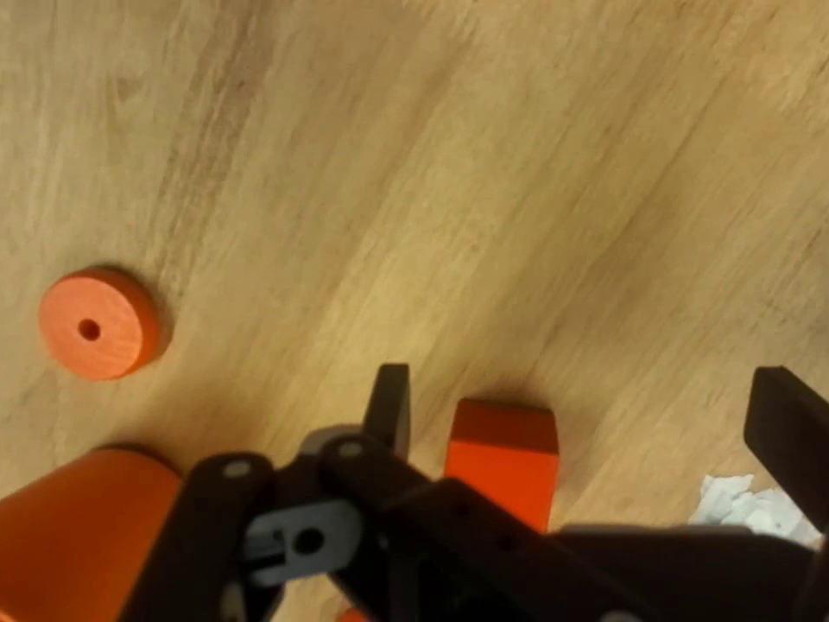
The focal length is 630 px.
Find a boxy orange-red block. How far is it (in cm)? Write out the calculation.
Pixel: (504, 452)
Opposite edges: (446, 454), (556, 472)
Apparent size = √((556 − 446)² + (472 − 454)²) = 111 px
Actual size ≈ 3.3 cm
Distance from the camera = focal length × actual size / apparent size = 630 × 3.3 / 111 = 18.7 cm
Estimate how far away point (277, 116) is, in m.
0.189
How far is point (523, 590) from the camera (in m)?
0.074
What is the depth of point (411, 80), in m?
0.182
